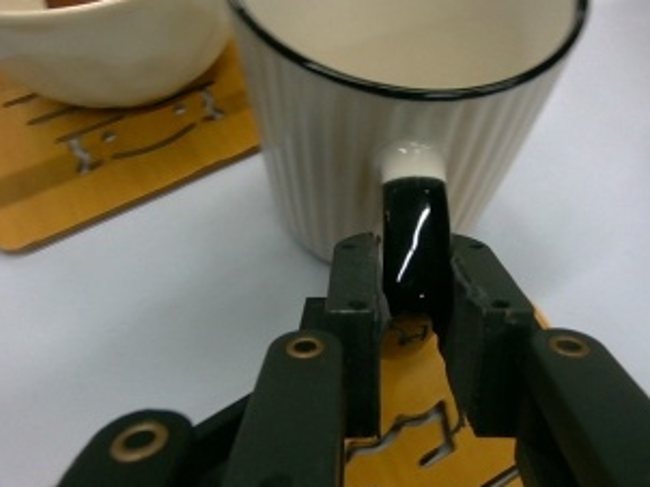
Q: If pixel size alone were used to judge real size, would that method overestimate or underestimate the mug handle relative to the white ribbed mug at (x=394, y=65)?
[1] underestimate
[2] overestimate
A: 2
Q: Which of the white ribbed mug or the mug handle could a straight wire from the camera reach only using the longer length?
[1] the mug handle
[2] the white ribbed mug
A: 2
